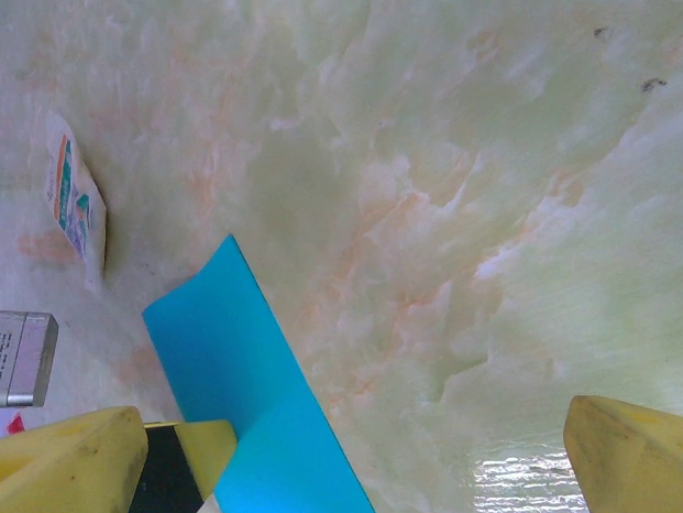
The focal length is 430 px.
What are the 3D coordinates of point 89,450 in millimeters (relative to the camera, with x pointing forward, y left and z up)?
(77, 45, -35)

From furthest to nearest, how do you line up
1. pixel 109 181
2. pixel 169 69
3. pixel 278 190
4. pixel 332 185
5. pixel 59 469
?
1. pixel 109 181
2. pixel 169 69
3. pixel 278 190
4. pixel 332 185
5. pixel 59 469

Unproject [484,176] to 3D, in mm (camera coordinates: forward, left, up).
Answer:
(132, -44, 25)

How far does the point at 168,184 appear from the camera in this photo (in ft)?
0.83

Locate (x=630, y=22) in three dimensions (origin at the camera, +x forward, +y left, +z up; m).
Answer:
(0.103, -0.071, 0.058)

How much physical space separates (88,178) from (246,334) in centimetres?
17.4

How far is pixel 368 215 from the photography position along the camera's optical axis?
163mm

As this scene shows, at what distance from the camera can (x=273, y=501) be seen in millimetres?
232

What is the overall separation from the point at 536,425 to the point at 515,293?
4.3cm

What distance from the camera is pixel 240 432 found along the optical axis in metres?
0.24

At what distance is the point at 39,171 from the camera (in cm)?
39.7

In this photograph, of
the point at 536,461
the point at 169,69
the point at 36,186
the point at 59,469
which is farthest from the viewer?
the point at 36,186

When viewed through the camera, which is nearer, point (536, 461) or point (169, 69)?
point (536, 461)

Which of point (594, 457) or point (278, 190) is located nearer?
point (594, 457)

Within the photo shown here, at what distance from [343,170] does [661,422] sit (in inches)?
4.93

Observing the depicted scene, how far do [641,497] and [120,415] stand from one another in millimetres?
97

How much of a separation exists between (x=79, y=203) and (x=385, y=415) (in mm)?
251

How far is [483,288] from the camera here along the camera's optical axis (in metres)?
0.14

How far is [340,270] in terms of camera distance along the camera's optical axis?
6.94 inches

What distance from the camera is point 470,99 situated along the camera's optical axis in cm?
13.2

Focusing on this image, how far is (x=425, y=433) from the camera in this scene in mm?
161

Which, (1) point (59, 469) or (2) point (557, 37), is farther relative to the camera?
(2) point (557, 37)

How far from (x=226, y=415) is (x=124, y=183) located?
167mm
